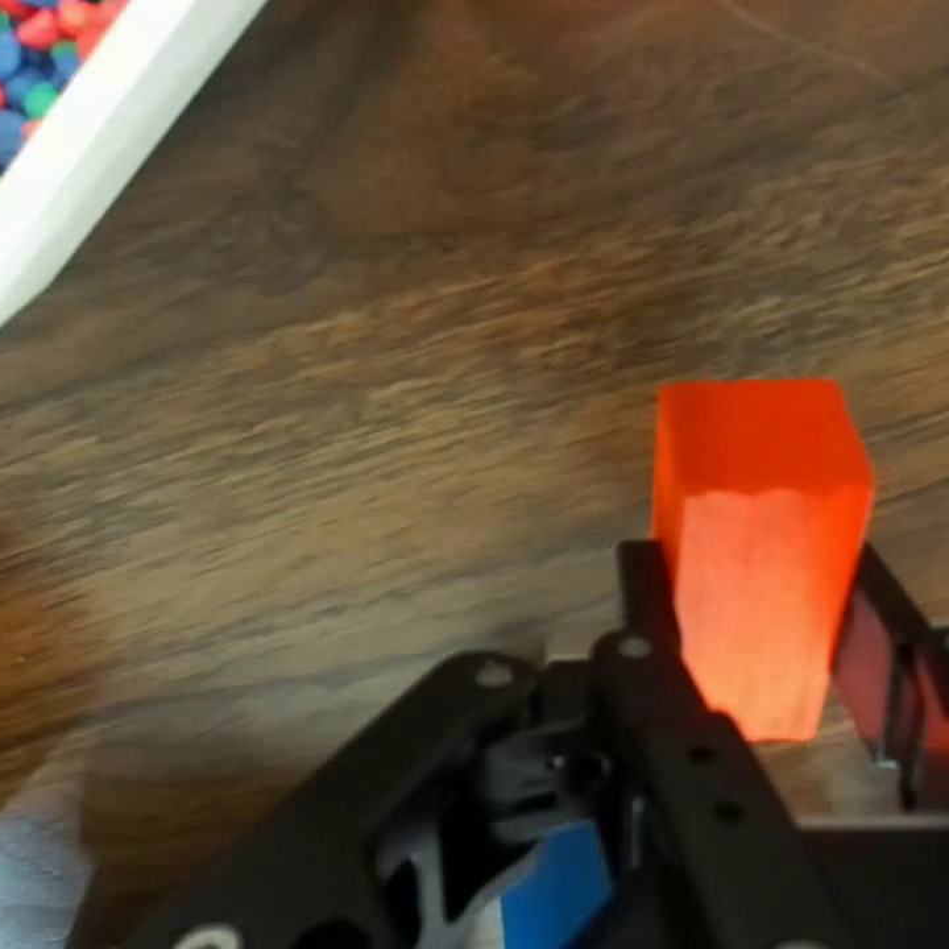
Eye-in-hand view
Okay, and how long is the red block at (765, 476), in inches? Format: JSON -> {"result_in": 2.4}
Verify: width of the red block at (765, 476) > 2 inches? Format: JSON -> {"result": false}
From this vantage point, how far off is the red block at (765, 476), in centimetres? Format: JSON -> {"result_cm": 14.5}
